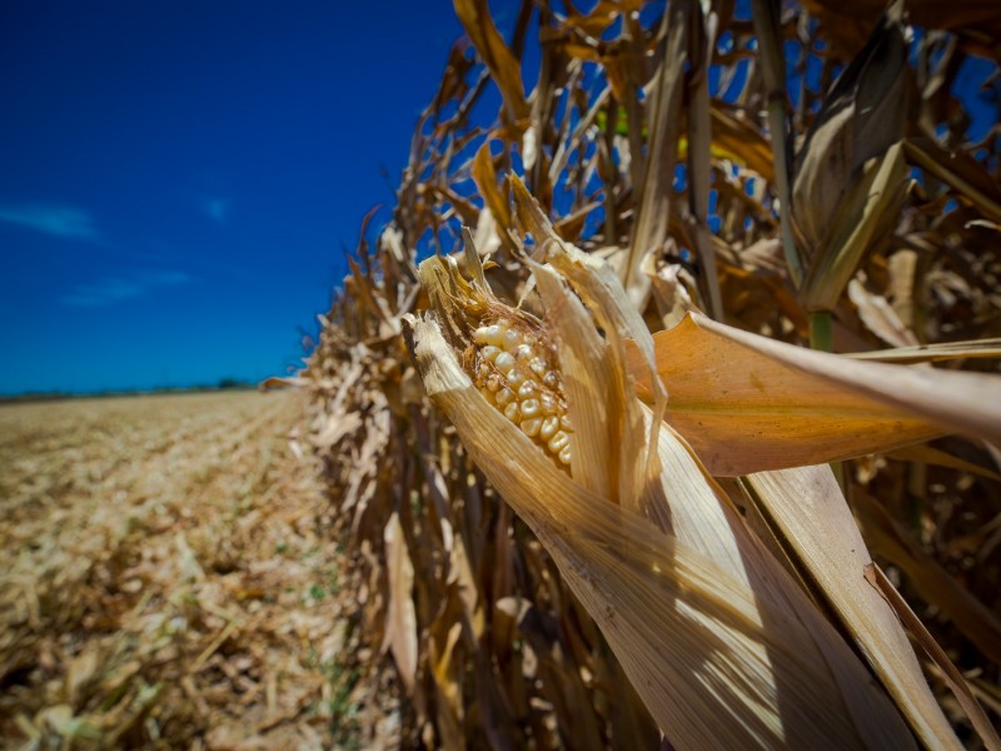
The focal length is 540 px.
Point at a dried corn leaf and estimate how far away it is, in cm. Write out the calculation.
Location: (401, 603)
Endpoints: (394, 513), (408, 694)
Apparent span = sqrt((408 - 394)^2 + (694 - 513)^2) = 182 px
Real span: about 24.9 cm
Depth = focal length * real span / apparent span = 540 * 24.9 / 182 = 73.9 cm
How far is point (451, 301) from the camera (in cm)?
30.0
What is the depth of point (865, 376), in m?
0.178
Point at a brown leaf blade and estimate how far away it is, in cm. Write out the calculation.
Location: (768, 402)
Endpoints: (628, 362), (941, 432)
Apparent span = sqrt((941 - 628)^2 + (432 - 362)^2) = 321 px
Real span: about 14.5 cm
Depth = focal length * real span / apparent span = 540 * 14.5 / 321 = 24.4 cm
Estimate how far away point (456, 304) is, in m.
0.301
